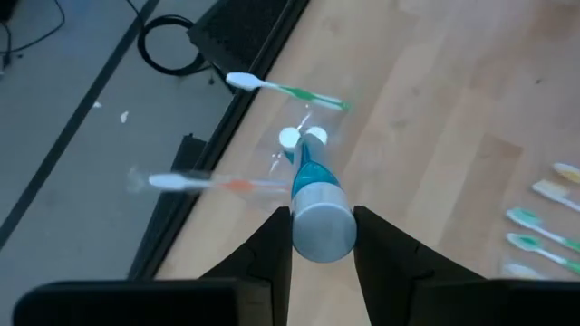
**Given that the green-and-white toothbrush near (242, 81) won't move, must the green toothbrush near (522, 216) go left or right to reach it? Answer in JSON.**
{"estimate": "left"}

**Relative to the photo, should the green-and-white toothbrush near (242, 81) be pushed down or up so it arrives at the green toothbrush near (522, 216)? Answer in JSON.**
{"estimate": "down"}

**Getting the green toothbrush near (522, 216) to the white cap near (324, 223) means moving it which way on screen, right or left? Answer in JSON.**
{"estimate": "left"}

